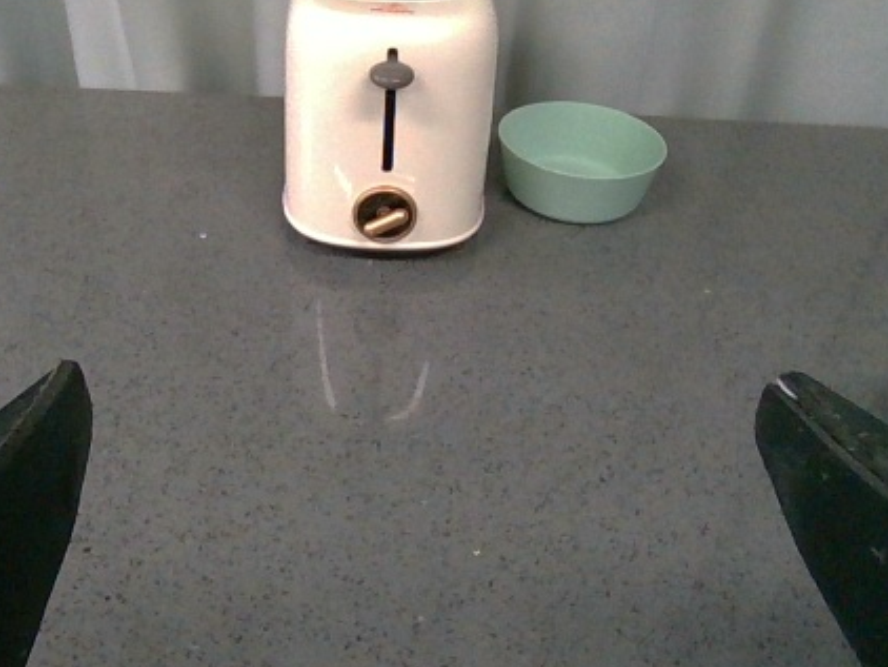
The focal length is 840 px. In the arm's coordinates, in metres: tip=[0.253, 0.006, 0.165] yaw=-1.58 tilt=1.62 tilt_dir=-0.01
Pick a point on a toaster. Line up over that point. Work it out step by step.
Toaster: at (392, 72)
Where the gripper would land: below the picture
Offset right in the picture ≈ 0.021 m
Offset up in the picture ≈ 0.364 m
Picture right, in the arm's axes = (cos(yaw), sin(yaw)) = (cos(-1.58), sin(-1.58)) = (-0.009, -1.000)
Picture up, in the arm's axes = (-sin(yaw), cos(yaw)) = (1.000, -0.009)
Move = offset right × picture right + offset up × picture up = 0.021 × (-0.009, -1.000) + 0.364 × (1.000, -0.009) = (0.364, -0.024) m
Goal = tip + move = (0.253, 0.006) + (0.364, -0.024) = (0.617, -0.018) m
Distance to move = √(0.364² + (-0.024)²) = 0.365 m
Lined up before the move (within 0.02 m)? 0.365 ≥ 0.02, so no
